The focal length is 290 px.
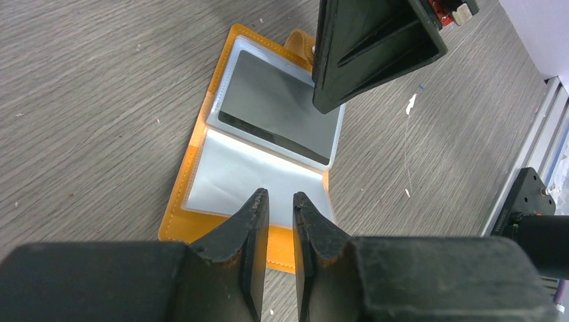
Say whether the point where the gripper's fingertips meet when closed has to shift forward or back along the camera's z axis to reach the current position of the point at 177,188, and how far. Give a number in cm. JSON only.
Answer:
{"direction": "forward", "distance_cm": 2.0}

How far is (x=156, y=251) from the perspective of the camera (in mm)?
33

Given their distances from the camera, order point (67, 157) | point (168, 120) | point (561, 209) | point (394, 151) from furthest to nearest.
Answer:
point (561, 209) → point (394, 151) → point (168, 120) → point (67, 157)

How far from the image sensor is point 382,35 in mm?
148

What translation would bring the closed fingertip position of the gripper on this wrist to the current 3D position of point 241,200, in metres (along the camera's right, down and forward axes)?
(-0.024, 0.005, 0.028)

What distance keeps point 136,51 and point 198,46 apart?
0.130 ft

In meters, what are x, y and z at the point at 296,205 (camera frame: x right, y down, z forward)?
(0.005, 0.017, 0.118)

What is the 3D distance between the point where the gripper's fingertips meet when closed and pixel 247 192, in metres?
0.038

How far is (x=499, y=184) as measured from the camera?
33.5cm

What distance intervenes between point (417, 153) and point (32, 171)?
289mm

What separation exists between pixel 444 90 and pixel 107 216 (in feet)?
1.094

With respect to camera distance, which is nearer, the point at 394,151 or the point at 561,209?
the point at 394,151

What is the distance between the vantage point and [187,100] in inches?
7.36

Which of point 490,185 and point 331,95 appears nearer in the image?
point 331,95

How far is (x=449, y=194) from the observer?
0.290 metres

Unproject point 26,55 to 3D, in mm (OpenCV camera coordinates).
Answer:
(-137, -57, 152)

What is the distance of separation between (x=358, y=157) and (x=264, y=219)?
148 millimetres

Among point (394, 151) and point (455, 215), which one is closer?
point (394, 151)

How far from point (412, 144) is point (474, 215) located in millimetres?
110

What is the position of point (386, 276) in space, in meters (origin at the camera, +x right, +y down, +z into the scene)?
(0.011, 0.012, 0.031)

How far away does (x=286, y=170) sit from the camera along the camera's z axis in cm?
20.0

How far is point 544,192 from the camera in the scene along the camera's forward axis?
0.350 m

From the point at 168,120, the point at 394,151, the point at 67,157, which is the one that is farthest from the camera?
the point at 394,151

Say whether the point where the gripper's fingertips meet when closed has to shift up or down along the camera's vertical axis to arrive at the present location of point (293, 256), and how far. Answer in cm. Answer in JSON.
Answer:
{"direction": "down", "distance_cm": 4.5}

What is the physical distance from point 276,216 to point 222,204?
0.117 ft

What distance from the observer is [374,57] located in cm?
16.1

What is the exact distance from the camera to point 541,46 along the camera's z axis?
43.3cm
